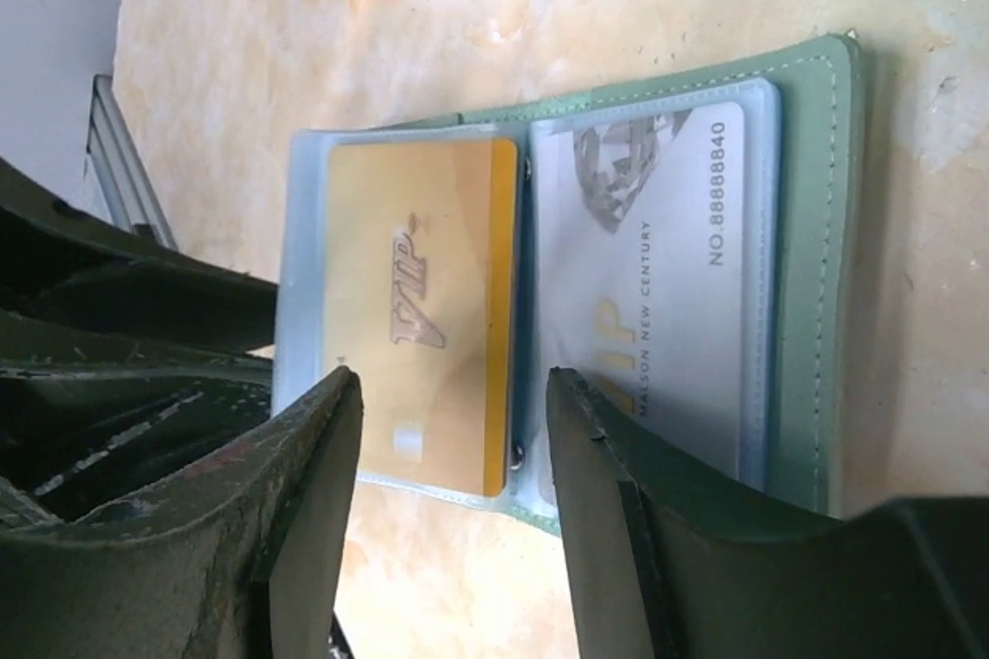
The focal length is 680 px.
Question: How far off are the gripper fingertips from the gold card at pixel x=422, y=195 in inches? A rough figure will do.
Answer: 2 inches

